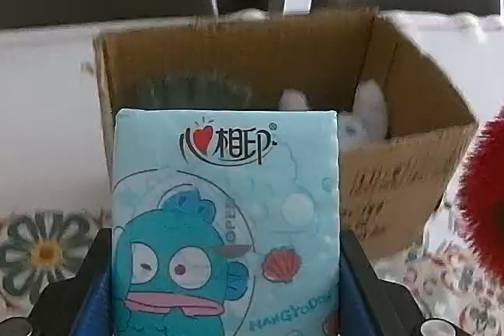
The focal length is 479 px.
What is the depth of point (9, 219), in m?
0.39
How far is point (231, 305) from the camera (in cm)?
9.5
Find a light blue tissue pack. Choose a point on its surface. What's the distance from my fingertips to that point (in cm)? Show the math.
Where the fingertips would meet: at (224, 244), depth ≈ 13.1 cm
Light blue tissue pack: at (225, 261), depth ≈ 9.7 cm
Forward = object depth − fingertip depth = 9.7 − 13.1 = -3.4 cm
Right of the fingertips ≈ 0.0 cm
Down from the fingertips ≈ -0.5 cm
Straight-line distance = √(forward² + right² + down²) = √((-3.4)² + 0.0² + (-0.5)²) = 3.4 cm
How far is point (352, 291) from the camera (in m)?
0.09
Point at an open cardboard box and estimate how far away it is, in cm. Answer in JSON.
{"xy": [418, 152], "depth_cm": 27.2}
